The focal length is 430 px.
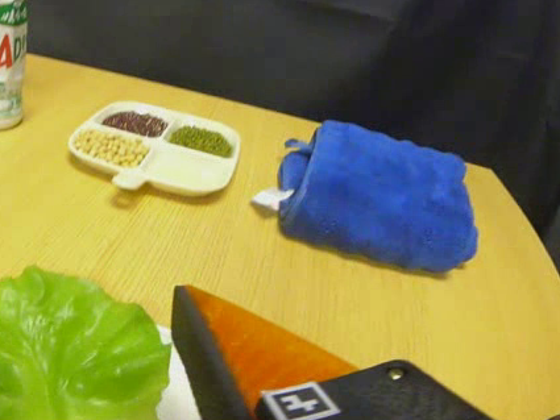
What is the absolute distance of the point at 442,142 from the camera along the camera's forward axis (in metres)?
0.700

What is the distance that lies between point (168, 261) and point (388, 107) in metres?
0.503

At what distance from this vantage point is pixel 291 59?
612 millimetres

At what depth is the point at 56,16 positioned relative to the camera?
0.560 meters

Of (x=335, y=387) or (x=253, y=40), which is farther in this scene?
(x=253, y=40)

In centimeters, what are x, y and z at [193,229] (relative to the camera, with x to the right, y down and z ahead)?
(-6.4, 1.7, 31.7)

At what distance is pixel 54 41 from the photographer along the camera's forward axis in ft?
1.939

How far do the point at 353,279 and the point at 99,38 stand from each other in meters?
0.567

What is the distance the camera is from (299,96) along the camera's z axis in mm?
652

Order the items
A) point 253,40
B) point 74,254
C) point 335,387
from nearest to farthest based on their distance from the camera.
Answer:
point 335,387 → point 74,254 → point 253,40

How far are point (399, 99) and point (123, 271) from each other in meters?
0.541

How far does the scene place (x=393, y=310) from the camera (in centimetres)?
30.7

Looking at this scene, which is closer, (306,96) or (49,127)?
(49,127)

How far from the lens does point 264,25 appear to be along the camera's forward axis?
0.578 m

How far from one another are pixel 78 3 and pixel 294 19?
0.343 meters

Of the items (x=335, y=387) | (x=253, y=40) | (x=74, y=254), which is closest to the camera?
(x=335, y=387)

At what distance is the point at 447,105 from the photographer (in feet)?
2.161

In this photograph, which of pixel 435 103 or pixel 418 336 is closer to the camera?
pixel 418 336

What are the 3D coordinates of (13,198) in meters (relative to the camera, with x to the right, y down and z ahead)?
(-0.194, -0.005, 0.276)

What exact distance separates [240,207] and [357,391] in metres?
0.291

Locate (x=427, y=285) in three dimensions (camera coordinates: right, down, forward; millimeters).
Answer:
(131, 75, 346)

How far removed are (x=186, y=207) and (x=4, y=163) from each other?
0.161 meters

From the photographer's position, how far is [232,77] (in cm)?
63.6
